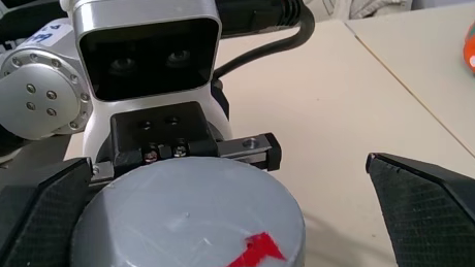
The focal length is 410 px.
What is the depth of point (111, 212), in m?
0.09
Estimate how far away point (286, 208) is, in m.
0.08
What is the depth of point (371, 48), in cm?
56.0
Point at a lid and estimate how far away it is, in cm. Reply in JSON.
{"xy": [189, 246], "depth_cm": 7.6}
